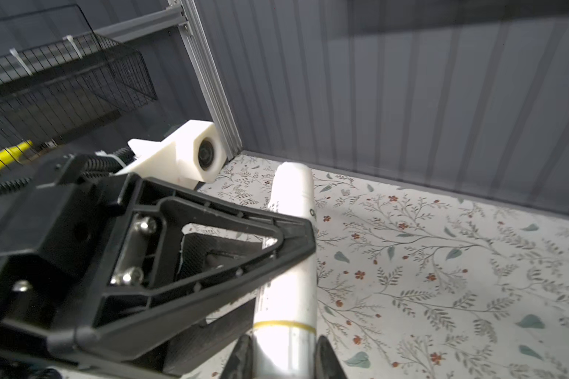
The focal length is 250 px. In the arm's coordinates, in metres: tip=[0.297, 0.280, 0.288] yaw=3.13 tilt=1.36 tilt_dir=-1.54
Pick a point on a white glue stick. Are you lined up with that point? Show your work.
White glue stick: pixel (286, 303)
Spot straight below the gripper: (281, 349)
Gap right in the picture ≈ 0.005 m
Gap up in the picture ≈ 0.008 m
Picture right, in the arm's axes = (cos(yaw), sin(yaw)) = (cos(3.13), sin(3.13)) = (-1.000, 0.012)
Picture up, in the arm's axes = (-sin(yaw), cos(yaw)) = (-0.012, -1.000)
Move = gap right · picture right + gap up · picture up = 0.005 · (-1.000, 0.012) + 0.008 · (-0.012, -1.000) = (-0.005, -0.008) m
Target = tip + move = (0.297, 0.280) + (-0.005, -0.008) = (0.292, 0.272) m
Distance to move = √((-0.005)² + (-0.008)²) = 0.009 m
Lined up (within 0.02 m)? 0.009 < 0.02, so yes
